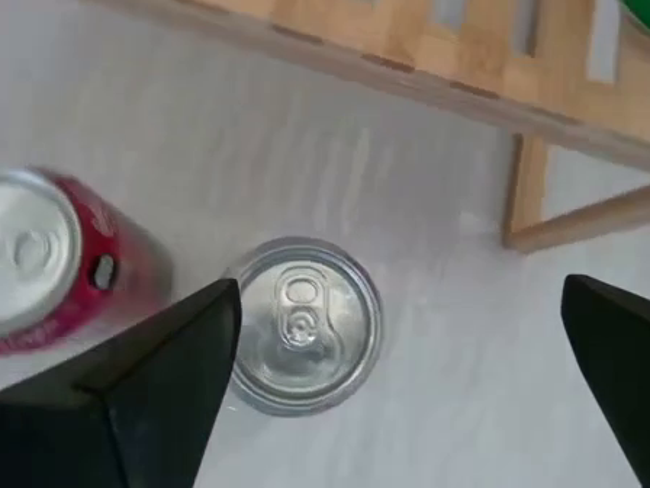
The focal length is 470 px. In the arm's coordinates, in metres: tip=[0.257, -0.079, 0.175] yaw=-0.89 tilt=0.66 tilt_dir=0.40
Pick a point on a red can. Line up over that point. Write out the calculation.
Red can: at (16, 260)
Spot straight below the gripper: (350, 320)
Error right in the picture ≈ -0.104 m
Error up in the picture ≈ 0.016 m
Picture right, in the arm's axes = (cos(yaw), sin(yaw)) = (cos(-0.89), sin(-0.89)) = (0.629, -0.777)
Picture up, in the arm's axes = (-sin(yaw), cos(yaw)) = (0.777, 0.629)
Move = error right × picture right + error up × picture up = -0.104 × (0.629, -0.777) + 0.016 × (0.777, 0.629) = (-0.053, 0.091) m
New position = tip + move = (0.257, -0.079) + (-0.053, 0.091) = (0.204, 0.012) m
Length of the move = √((-0.053)² + 0.091²) = 0.105 m
Lined up already (within 0.02 m)? 0.105 ≥ 0.02, so no
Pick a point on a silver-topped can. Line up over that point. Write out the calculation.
Silver-topped can: at (303, 323)
Spot straight below the gripper: (350, 320)
Error right in the picture ≈ -0.016 m
Error up in the picture ≈ -0.001 m
Picture right, in the arm's axes = (cos(yaw), sin(yaw)) = (cos(-0.89), sin(-0.89)) = (0.629, -0.777)
Picture up, in the arm's axes = (-sin(yaw), cos(yaw)) = (0.777, 0.629)
Move = error right × picture right + error up × picture up = -0.016 × (0.629, -0.777) + (-0.001) × (0.777, 0.629) = (-0.011, 0.012) m
New position = tip + move = (0.257, -0.079) + (-0.011, 0.012) = (0.246, -0.067) m
Length of the move = √((-0.011)² + 0.012²) = 0.016 m
Lined up already (within 0.02 m)? 0.016 < 0.02, so yes
